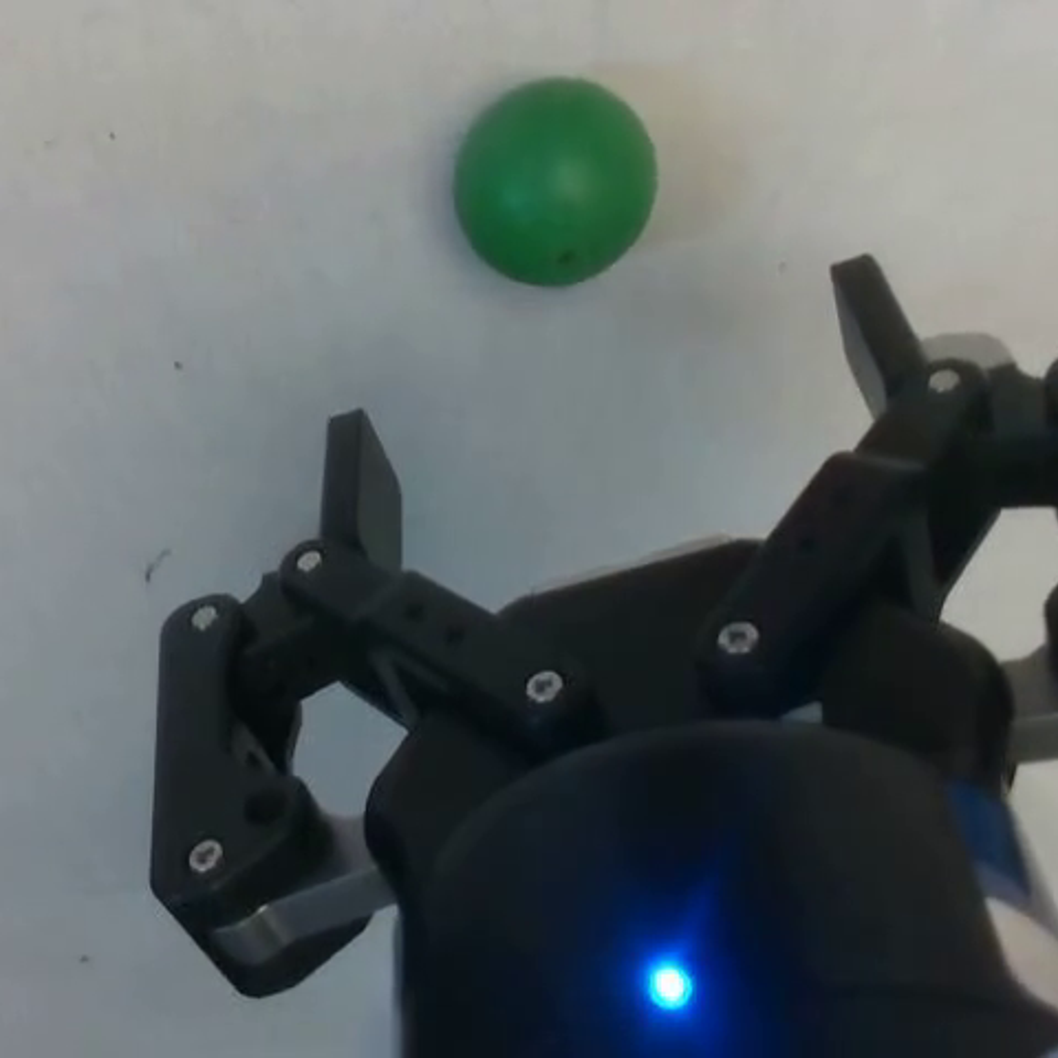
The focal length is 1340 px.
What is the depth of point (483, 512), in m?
0.380
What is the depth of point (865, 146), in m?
0.308
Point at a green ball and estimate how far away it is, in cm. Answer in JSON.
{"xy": [556, 164], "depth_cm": 27.6}
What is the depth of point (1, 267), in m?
0.339
